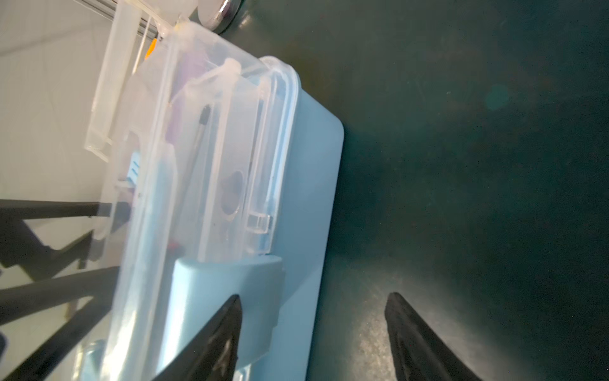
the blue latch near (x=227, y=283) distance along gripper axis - 0.5cm
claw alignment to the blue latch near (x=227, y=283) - Left 3.6cm, up 0.9cm
